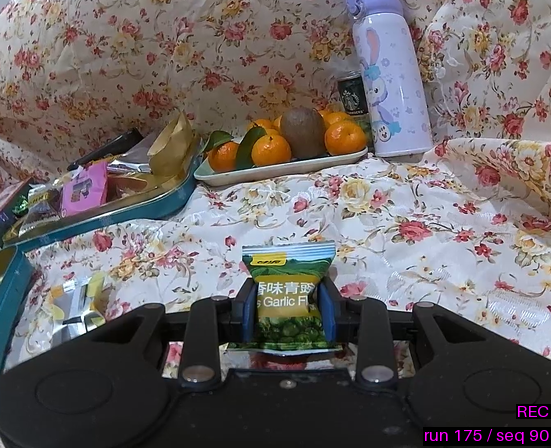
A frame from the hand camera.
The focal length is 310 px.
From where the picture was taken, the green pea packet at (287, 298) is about 12.8 centimetres away.
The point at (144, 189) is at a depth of 29.6 centimetres.
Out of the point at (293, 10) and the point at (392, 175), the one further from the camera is the point at (293, 10).
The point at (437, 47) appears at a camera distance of 26.4 centimetres.
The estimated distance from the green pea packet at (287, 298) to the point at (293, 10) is 33.6 centimetres.
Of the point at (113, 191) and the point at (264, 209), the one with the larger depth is the point at (113, 191).
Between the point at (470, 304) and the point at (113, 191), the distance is 34.7 centimetres.
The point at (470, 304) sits 12.7 centimetres from the camera.
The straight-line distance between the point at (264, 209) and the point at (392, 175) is 11.6 centimetres.
